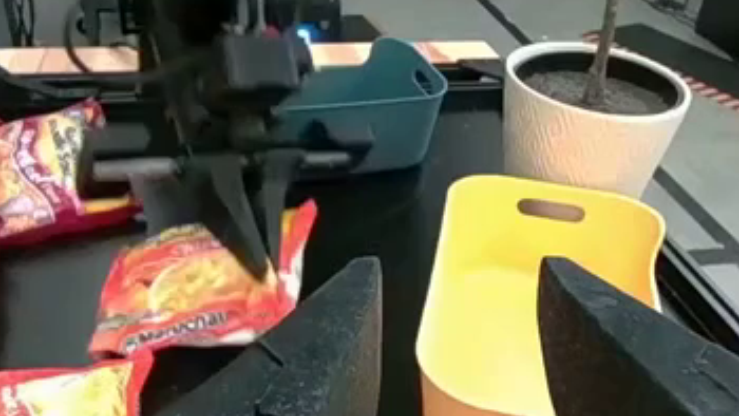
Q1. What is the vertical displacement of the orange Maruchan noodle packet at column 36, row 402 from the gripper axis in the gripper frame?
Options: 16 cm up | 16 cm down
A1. 16 cm down

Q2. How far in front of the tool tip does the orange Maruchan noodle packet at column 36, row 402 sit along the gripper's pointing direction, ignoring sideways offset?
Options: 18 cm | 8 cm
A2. 18 cm

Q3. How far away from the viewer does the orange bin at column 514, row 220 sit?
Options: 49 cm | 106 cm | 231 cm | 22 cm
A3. 49 cm

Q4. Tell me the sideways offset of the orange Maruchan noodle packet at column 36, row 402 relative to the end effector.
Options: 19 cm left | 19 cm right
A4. 19 cm left

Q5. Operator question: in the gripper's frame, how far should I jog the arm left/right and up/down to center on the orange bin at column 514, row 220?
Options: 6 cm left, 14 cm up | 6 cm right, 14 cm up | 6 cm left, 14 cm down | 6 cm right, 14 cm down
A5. 6 cm right, 14 cm down

